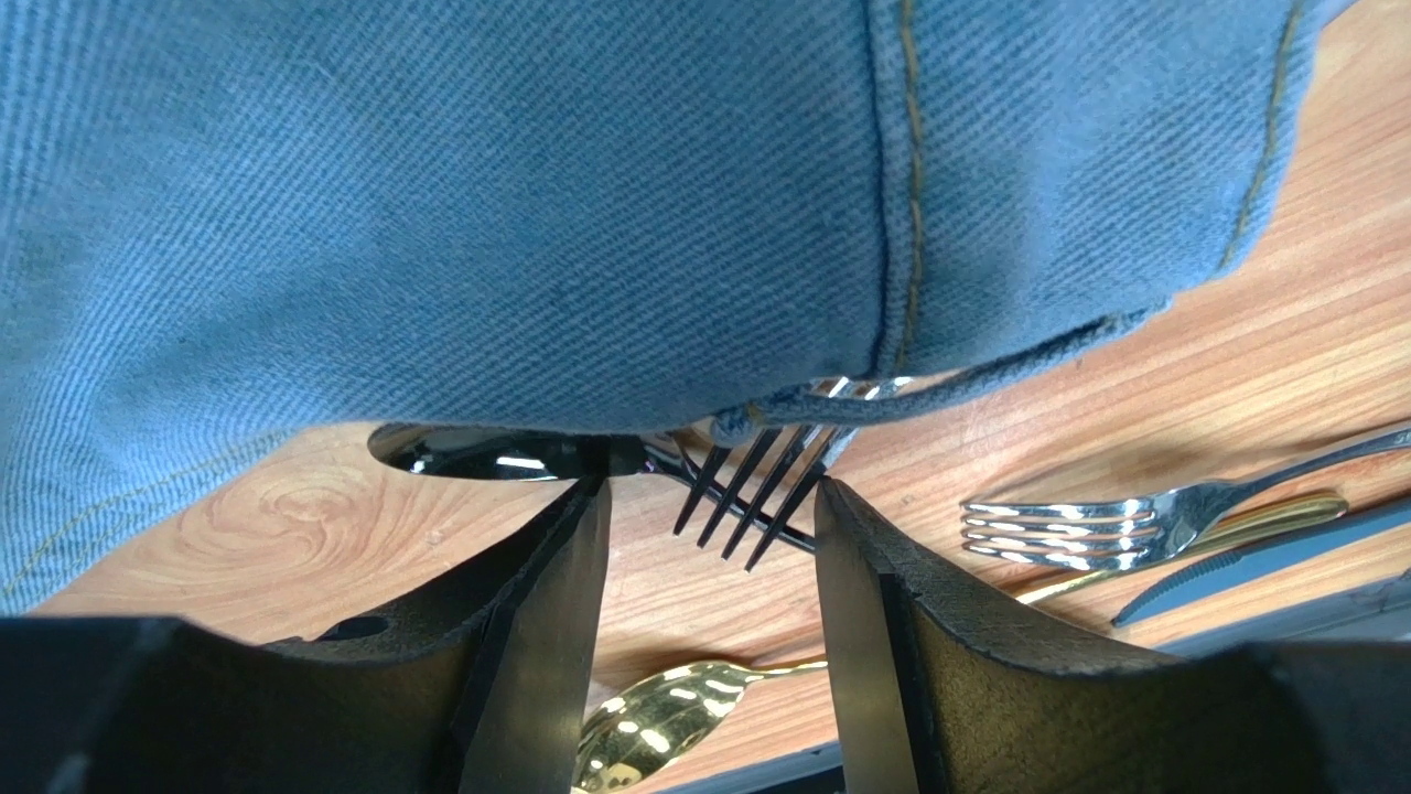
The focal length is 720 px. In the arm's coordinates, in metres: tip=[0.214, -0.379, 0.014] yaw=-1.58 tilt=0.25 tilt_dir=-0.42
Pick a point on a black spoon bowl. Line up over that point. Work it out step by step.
Black spoon bowl: at (481, 452)
Going straight down, the gripper lands at: (710, 482)
Gap right in the image ≈ -0.044 m
Gap up in the image ≈ 0.015 m
Image right, in the arm's axes = (cos(yaw), sin(yaw)) = (cos(-1.58), sin(-1.58)) = (-0.009, -1.000)
Image up, in the arm's axes = (-sin(yaw), cos(yaw)) = (1.000, -0.009)
Move = gap right × image right + gap up × image up = -0.044 × (-0.009, -1.000) + 0.015 × (1.000, -0.009) = (0.015, 0.044) m
Goal = tip + move = (0.214, -0.379) + (0.015, 0.044) = (0.229, -0.335) m
Distance to move = √(0.015² + 0.044²) = 0.046 m
Lined up before the move (within 0.02 m)? 0.046 ≥ 0.02, so no
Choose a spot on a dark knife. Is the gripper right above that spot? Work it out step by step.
Dark knife: at (1259, 562)
Going straight down, the gripper lands at: (710, 482)
Gap right in the image ≈ 0.144 m
Gap up in the image ≈ -0.040 m
Image right, in the arm's axes = (cos(yaw), sin(yaw)) = (cos(-1.58), sin(-1.58)) = (-0.009, -1.000)
Image up, in the arm's axes = (-sin(yaw), cos(yaw)) = (1.000, -0.009)
Move = gap right × image right + gap up × image up = 0.144 × (-0.009, -1.000) + (-0.040) × (1.000, -0.009) = (-0.041, -0.144) m
Goal = tip + move = (0.214, -0.379) + (-0.041, -0.144) = (0.173, -0.523) m
Distance to move = √((-0.041)² + (-0.144)²) = 0.150 m
Lined up (within 0.02 m)? 0.150 ≥ 0.02, so no
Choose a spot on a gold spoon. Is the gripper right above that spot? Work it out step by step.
Gold spoon: at (660, 728)
Going straight down, the gripper lands at: (710, 482)
Gap right in the image ≈ -0.014 m
Gap up in the image ≈ -0.079 m
Image right, in the arm's axes = (cos(yaw), sin(yaw)) = (cos(-1.58), sin(-1.58)) = (-0.009, -1.000)
Image up, in the arm's axes = (-sin(yaw), cos(yaw)) = (1.000, -0.009)
Move = gap right × image right + gap up × image up = -0.014 × (-0.009, -1.000) + (-0.079) × (1.000, -0.009) = (-0.079, 0.015) m
Goal = tip + move = (0.214, -0.379) + (-0.079, 0.015) = (0.135, -0.364) m
Distance to move = √((-0.079)² + 0.015²) = 0.080 m
Lined up (within 0.02 m)? 0.080 ≥ 0.02, so no
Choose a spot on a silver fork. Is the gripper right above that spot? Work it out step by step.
Silver fork: at (1073, 530)
Going straight down, the gripper lands at: (710, 482)
Gap right in the image ≈ 0.086 m
Gap up in the image ≈ -0.020 m
Image right, in the arm's axes = (cos(yaw), sin(yaw)) = (cos(-1.58), sin(-1.58)) = (-0.009, -1.000)
Image up, in the arm's axes = (-sin(yaw), cos(yaw)) = (1.000, -0.009)
Move = gap right × image right + gap up × image up = 0.086 × (-0.009, -1.000) + (-0.020) × (1.000, -0.009) = (-0.021, -0.086) m
Goal = tip + move = (0.214, -0.379) + (-0.021, -0.086) = (0.193, -0.465) m
Distance to move = √((-0.021)² + (-0.086)²) = 0.089 m
Lined up (within 0.02 m)? 0.089 ≥ 0.02, so no
